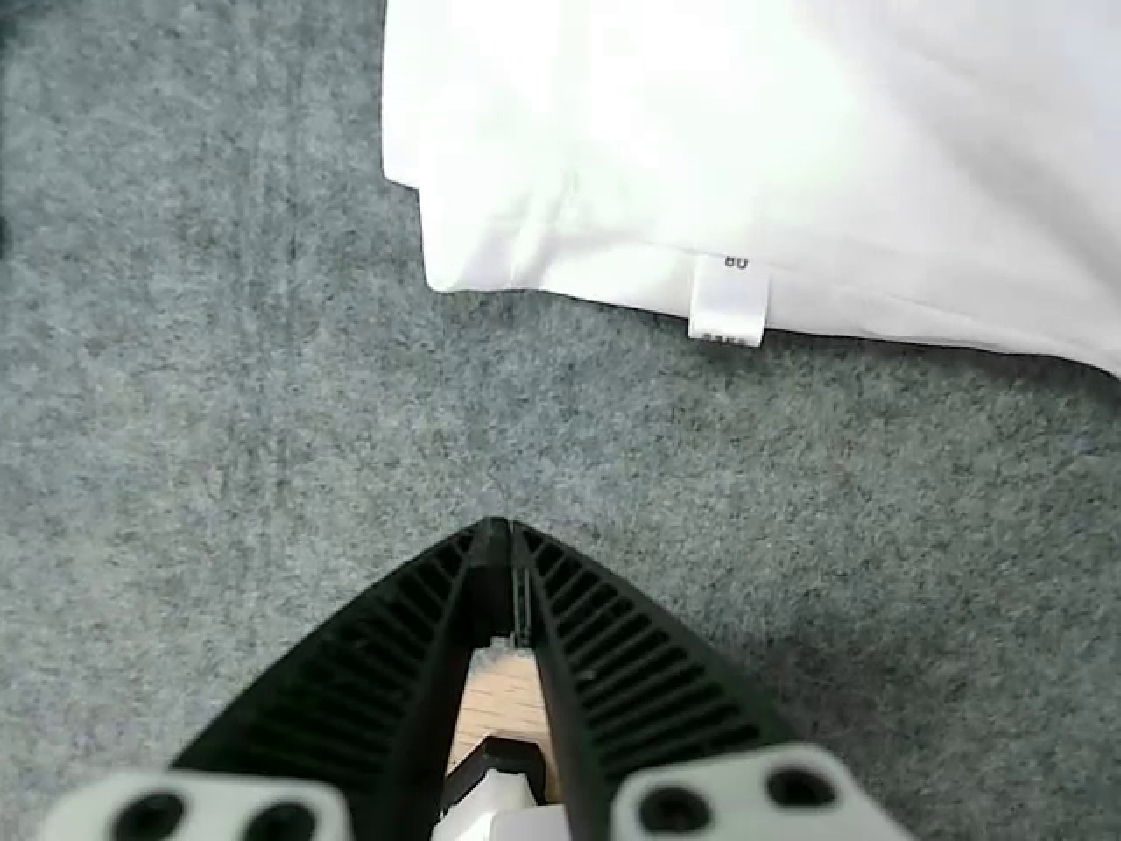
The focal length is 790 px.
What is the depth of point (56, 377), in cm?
17.9
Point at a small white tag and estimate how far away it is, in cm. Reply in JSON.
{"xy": [727, 303], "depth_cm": 16.3}
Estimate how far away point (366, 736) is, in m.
0.084
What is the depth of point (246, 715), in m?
0.086
